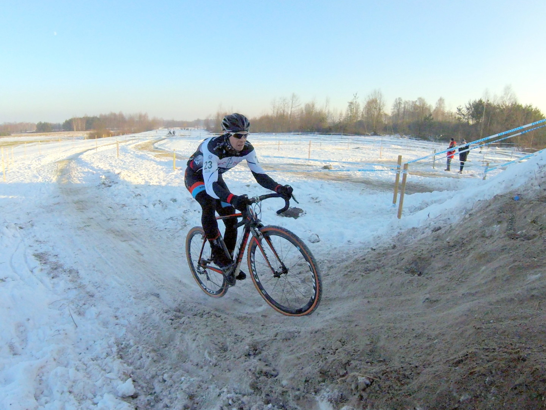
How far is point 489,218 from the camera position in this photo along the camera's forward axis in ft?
15.2

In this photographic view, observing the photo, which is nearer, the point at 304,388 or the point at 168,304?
the point at 304,388

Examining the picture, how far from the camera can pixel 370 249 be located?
5.61m

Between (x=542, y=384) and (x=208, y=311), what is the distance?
10.8ft

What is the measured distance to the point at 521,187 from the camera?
496 cm

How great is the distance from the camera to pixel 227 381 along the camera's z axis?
9.38ft

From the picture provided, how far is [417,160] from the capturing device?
8117 millimetres

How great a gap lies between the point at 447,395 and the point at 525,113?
56719 mm

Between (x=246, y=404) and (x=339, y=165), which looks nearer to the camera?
(x=246, y=404)

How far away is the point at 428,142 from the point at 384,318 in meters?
57.4

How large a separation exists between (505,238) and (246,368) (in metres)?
3.58

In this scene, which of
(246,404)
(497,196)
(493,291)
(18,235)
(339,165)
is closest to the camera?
(246,404)

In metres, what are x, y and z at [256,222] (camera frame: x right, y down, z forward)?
(-0.19, 0.20, 3.71)

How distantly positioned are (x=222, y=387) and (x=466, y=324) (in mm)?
2162

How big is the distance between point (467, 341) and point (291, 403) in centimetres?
146

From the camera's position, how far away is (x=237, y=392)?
2732 millimetres

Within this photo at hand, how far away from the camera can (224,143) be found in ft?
12.9

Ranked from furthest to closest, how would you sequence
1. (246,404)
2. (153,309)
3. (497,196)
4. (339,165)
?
(339,165) > (497,196) > (153,309) > (246,404)

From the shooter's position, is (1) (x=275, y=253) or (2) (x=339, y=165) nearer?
(1) (x=275, y=253)

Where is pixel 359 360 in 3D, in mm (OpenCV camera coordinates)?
(717, 1296, 2701)

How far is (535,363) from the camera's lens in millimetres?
2070

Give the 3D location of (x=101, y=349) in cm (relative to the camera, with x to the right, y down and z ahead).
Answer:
(-175, 147, 330)

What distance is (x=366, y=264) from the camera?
4.91 metres
